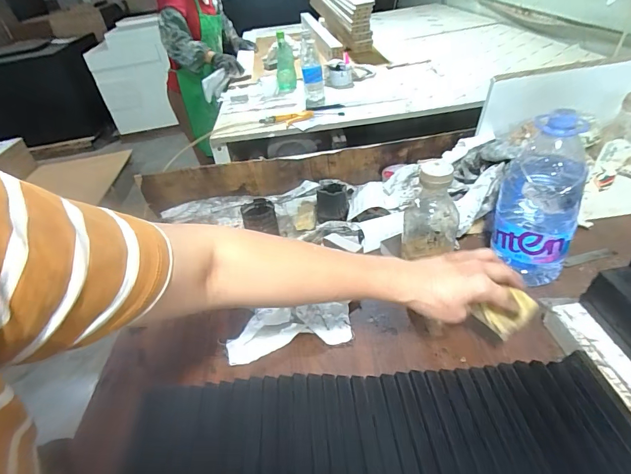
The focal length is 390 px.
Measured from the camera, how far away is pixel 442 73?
142.4 centimetres

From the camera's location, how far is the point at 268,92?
59.02 inches

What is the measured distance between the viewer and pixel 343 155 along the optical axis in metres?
0.849

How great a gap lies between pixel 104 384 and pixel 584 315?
0.636m

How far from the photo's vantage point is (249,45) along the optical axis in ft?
6.703

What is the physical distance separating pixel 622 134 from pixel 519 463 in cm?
62.2

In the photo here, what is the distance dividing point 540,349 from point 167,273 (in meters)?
0.476

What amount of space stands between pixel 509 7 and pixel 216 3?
1.434 metres

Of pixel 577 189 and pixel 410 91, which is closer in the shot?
pixel 577 189

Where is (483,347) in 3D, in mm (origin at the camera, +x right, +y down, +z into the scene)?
(223, 146, 514)

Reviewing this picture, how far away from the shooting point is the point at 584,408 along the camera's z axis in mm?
395

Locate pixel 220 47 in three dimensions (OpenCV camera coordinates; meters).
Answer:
(-0.487, -0.969, 1.979)

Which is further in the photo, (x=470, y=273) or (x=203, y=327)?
(x=203, y=327)

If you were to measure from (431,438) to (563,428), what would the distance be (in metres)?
0.130

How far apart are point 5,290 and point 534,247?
57.4 cm

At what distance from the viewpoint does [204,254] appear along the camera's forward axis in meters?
0.342

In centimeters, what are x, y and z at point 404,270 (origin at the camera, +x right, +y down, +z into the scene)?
(9.6, 3.6, 41.8)

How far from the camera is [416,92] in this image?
131.9cm

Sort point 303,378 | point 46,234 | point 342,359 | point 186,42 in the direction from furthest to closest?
point 186,42
point 342,359
point 303,378
point 46,234

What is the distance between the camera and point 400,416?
1.358ft

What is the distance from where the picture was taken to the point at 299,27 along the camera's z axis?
8.352 feet

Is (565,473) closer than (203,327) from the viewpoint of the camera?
Yes

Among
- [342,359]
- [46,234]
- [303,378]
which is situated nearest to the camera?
[46,234]
